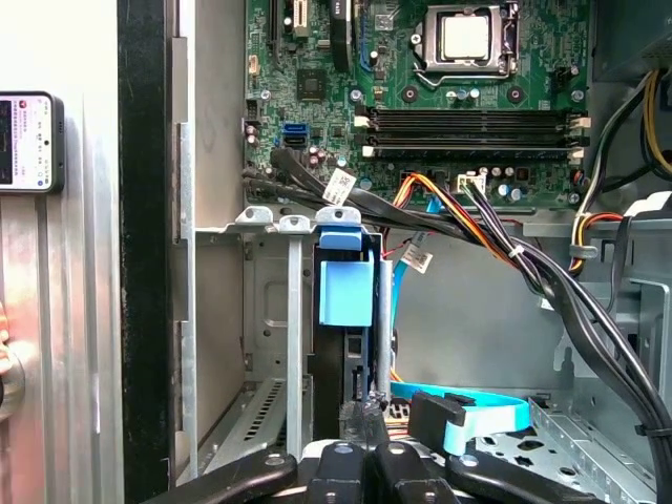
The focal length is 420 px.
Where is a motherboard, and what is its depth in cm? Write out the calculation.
Position in the image: (389, 89)
Edge pixels: (247, 106), (586, 106)
Size in pixels = 586 - 247 = 339 px
True size ≈ 24.2 cm
Depth = focal length × true size / size in pixels = 420 × 24.2 / 339 = 30.0 cm
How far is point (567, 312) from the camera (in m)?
0.216
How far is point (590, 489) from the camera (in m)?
0.210
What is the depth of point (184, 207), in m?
0.158
